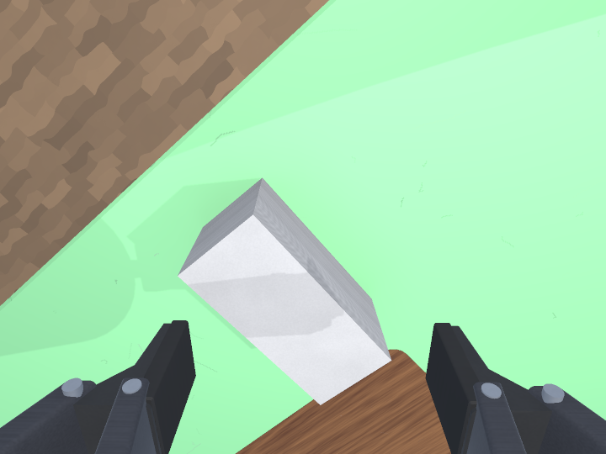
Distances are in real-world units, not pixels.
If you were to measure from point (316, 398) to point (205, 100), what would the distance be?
2.222ft

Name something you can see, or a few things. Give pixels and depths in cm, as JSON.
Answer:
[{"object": "block", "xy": [286, 294], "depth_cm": 16.9}]

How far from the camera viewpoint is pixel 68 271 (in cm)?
22.0

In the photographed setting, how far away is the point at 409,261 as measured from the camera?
222 mm

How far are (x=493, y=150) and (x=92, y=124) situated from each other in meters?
0.773

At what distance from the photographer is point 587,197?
0.689 feet

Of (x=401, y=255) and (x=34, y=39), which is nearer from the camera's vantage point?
(x=401, y=255)

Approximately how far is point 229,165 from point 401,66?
9.2cm

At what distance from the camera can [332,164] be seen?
0.200 metres

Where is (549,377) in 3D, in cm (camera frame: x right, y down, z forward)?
(15.6, 9.5, 25.7)

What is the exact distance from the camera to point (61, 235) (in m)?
0.860

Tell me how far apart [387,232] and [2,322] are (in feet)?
0.733

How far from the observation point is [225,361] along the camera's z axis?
0.246m

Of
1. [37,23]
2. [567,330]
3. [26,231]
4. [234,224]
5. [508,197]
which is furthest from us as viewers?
[26,231]

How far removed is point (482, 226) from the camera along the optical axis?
0.215 metres

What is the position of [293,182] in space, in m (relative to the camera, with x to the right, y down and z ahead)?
(-0.005, -0.022, 0.203)

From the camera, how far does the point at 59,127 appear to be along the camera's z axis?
77.3cm

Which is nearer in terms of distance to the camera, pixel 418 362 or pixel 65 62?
pixel 418 362
